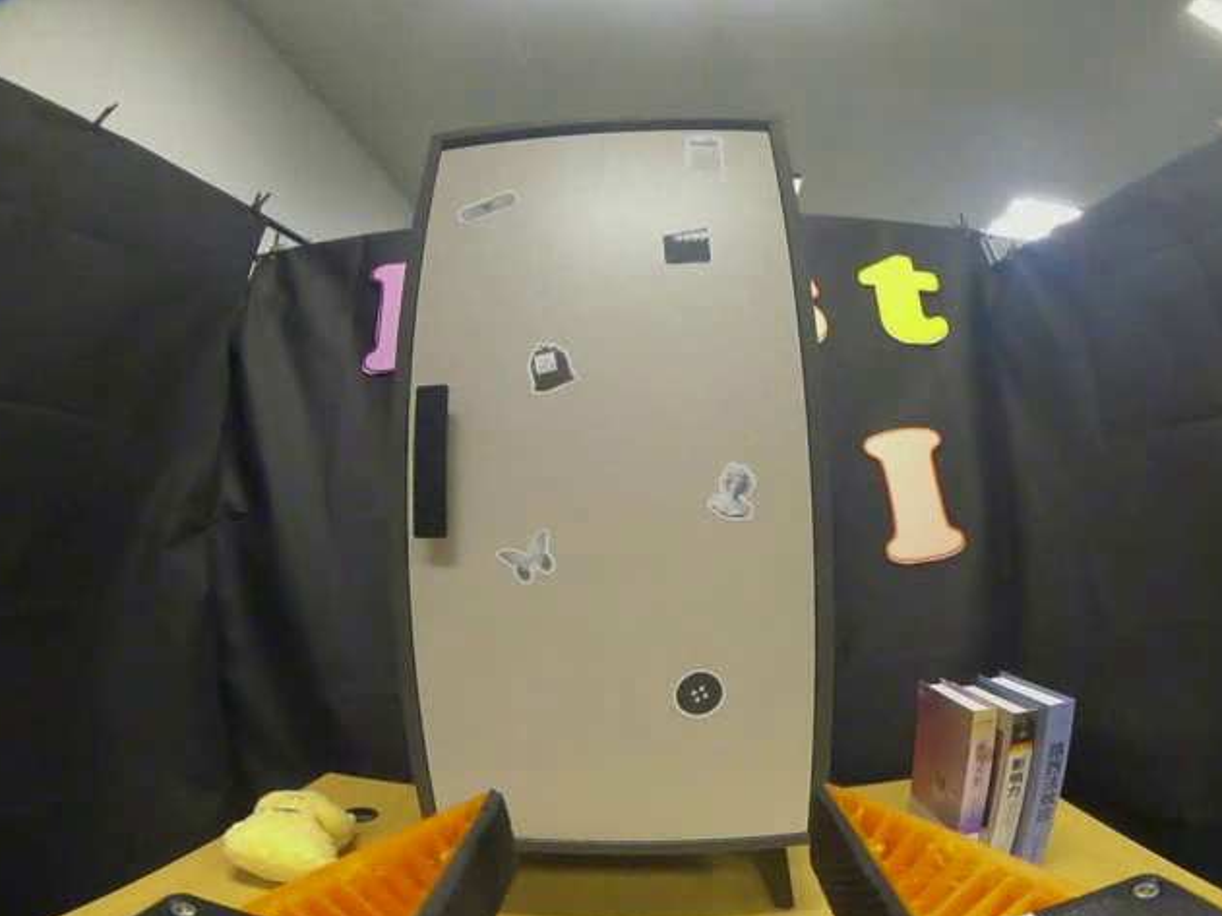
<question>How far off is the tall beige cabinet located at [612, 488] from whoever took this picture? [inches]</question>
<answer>20.0 inches</answer>
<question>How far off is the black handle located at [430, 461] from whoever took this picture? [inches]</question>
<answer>19.5 inches</answer>
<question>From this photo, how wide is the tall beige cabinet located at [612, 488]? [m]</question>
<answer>0.333 meters</answer>
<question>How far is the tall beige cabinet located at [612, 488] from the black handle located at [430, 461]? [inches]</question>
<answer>6.0 inches</answer>
